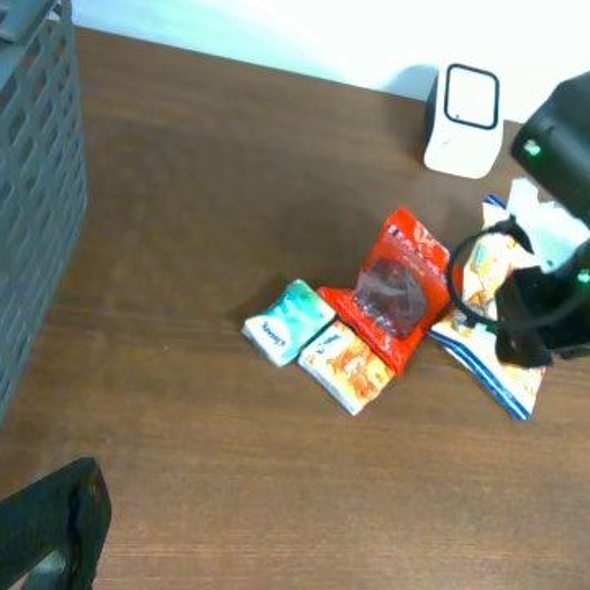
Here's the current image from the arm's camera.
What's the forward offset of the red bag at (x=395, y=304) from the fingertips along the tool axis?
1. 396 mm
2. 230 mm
1.
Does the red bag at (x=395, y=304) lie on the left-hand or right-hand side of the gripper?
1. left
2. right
2.
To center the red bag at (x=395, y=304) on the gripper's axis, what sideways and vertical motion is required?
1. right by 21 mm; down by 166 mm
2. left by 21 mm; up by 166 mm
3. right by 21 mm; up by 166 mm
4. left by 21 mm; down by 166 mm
1.
